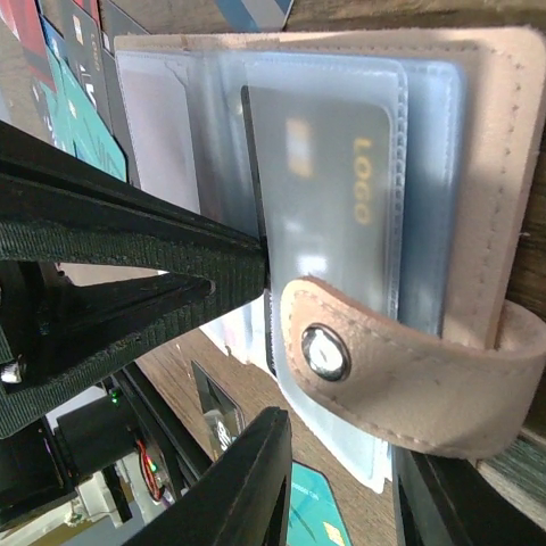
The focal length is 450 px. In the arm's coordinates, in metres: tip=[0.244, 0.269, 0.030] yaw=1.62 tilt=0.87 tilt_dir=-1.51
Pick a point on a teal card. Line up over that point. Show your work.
Teal card: pixel (315, 518)
Spot straight below the gripper: (402, 394)
Error right in the picture ≈ -0.041 m
Error up in the picture ≈ -0.091 m
Picture right, in the arm's axes = (cos(yaw), sin(yaw)) = (cos(1.62), sin(1.62)) = (-0.049, 0.999)
Picture up, in the arm's axes = (-sin(yaw), cos(yaw)) = (-0.999, -0.049)
Move = error right · picture right + error up · picture up = -0.041 · (-0.049, 0.999) + (-0.091) · (-0.999, -0.049) = (0.093, -0.037) m
Target = tip + move = (0.244, 0.269) + (0.093, -0.037) = (0.337, 0.232) m
Distance to move = √(0.093² + (-0.037)²) = 0.100 m
Lined up already (within 0.02 m)? 0.100 ≥ 0.02, so no
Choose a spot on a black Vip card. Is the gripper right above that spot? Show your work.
Black Vip card: pixel (82, 34)
Spot straight below the gripper: (402, 394)
Error right in the picture ≈ -0.192 m
Error up in the picture ≈ 0.084 m
Picture right, in the arm's axes = (cos(yaw), sin(yaw)) = (cos(1.62), sin(1.62)) = (-0.049, 0.999)
Picture up, in the arm's axes = (-sin(yaw), cos(yaw)) = (-0.999, -0.049)
Move = error right · picture right + error up · picture up = -0.192 · (-0.049, 0.999) + 0.084 · (-0.999, -0.049) = (-0.075, -0.196) m
Target = tip + move = (0.244, 0.269) + (-0.075, -0.196) = (0.169, 0.073) m
Distance to move = √((-0.075)² + (-0.196)²) = 0.210 m
Lined up (within 0.02 m)? 0.210 ≥ 0.02, so no
